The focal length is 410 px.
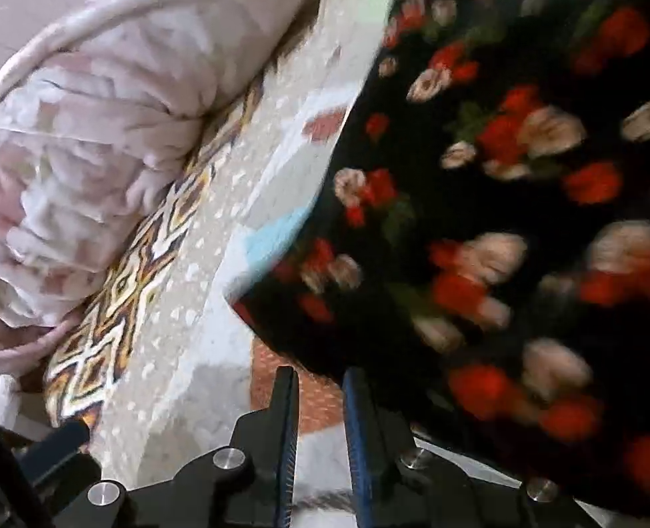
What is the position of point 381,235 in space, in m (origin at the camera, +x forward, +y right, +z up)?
(0.123, 0.017, 0.009)

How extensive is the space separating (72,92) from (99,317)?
29.5 cm

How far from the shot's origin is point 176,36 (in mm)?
408

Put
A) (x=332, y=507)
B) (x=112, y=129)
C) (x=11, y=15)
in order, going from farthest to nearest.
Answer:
(x=11, y=15)
(x=112, y=129)
(x=332, y=507)

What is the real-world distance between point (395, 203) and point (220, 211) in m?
0.269

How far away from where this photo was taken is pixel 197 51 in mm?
430

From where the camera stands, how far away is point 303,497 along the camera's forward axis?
0.174 meters

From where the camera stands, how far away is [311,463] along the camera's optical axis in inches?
7.15

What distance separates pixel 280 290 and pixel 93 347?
430mm

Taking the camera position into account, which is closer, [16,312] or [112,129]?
[112,129]

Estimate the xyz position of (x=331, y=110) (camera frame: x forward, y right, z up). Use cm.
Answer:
(32.9, 0.5, 13.0)

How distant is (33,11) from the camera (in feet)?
3.076

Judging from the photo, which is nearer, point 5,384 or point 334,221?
point 334,221

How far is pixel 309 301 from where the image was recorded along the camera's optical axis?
0.136 meters

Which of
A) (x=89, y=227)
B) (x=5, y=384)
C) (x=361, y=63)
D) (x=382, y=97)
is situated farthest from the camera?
(x=5, y=384)

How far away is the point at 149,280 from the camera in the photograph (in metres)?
0.415

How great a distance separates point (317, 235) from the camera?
0.144m

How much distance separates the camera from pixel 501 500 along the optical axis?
0.064 m

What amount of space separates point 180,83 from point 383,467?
48.4cm

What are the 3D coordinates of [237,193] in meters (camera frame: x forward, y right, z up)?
(0.356, -0.078, 0.063)

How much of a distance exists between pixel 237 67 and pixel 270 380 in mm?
421

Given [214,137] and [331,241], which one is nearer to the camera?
[331,241]

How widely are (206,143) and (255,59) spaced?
13.0 centimetres
